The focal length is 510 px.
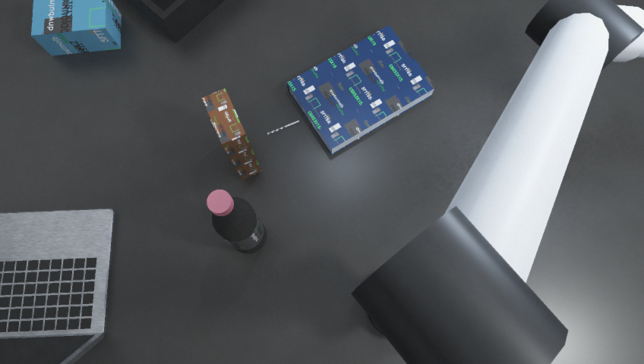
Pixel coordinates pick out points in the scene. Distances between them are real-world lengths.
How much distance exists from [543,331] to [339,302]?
1.880ft

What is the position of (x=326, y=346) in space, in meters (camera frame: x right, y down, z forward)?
(0.007, 0.257, 0.789)

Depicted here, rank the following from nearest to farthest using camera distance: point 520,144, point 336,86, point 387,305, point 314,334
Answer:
point 387,305 → point 520,144 → point 314,334 → point 336,86

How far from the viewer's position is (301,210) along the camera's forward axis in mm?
852

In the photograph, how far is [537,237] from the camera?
315 millimetres

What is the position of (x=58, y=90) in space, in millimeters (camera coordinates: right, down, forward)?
(-481, -167, 924)

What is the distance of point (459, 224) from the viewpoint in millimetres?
273

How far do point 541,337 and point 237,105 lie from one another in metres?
0.740

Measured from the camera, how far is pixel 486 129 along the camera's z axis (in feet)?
2.910

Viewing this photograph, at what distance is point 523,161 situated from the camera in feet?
1.120

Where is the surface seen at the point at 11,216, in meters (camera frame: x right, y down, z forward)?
(-0.517, 0.058, 0.846)

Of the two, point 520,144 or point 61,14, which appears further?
point 61,14

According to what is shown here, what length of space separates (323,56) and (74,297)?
1.926ft

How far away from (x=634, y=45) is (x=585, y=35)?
0.114m

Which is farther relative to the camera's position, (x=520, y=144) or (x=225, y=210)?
(x=225, y=210)

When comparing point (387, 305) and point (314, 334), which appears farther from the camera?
point (314, 334)

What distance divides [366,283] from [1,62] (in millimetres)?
955

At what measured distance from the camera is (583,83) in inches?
17.04

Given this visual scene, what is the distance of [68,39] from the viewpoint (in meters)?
0.900

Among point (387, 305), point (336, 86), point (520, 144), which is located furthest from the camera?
point (336, 86)

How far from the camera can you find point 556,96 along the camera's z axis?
1.323 feet

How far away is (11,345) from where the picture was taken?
29.58 inches

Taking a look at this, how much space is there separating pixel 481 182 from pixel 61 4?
0.858 m
